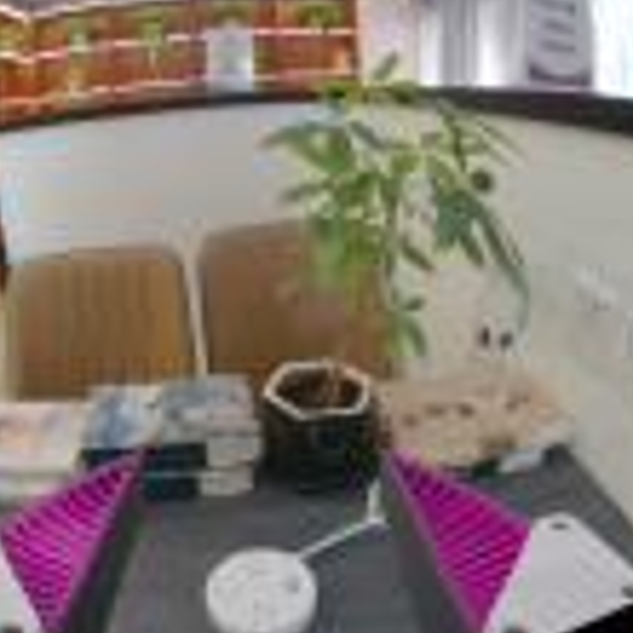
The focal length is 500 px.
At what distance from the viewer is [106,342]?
39.85 inches

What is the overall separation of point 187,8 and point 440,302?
4333mm

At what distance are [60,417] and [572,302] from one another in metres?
0.68

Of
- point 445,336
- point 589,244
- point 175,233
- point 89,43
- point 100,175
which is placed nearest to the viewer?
point 589,244

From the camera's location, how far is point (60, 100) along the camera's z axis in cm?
407.4

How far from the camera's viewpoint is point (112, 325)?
100.7 cm

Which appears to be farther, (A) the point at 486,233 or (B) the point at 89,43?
(B) the point at 89,43

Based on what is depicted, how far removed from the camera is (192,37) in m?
4.09

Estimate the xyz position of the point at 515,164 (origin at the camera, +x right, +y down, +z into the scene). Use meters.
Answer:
(0.294, -0.212, 0.668)

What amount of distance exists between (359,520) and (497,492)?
170 mm

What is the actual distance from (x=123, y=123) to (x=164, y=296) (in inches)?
27.53

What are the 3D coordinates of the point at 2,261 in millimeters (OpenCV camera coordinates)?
(-1040, -163, 1443)

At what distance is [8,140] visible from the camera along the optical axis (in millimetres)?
1294

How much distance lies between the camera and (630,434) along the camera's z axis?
1.582 ft

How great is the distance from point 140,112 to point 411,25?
12.947ft

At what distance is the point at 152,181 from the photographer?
1457mm

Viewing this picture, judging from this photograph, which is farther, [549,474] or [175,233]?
[175,233]

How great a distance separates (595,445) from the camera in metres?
0.55

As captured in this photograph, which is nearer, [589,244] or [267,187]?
[589,244]

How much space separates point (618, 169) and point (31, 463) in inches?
29.64

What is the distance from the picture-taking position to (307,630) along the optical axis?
397 millimetres

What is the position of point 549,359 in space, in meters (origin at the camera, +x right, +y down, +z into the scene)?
(0.326, 0.066, 0.647)

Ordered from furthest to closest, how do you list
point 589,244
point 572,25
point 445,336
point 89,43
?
point 89,43 → point 445,336 → point 572,25 → point 589,244
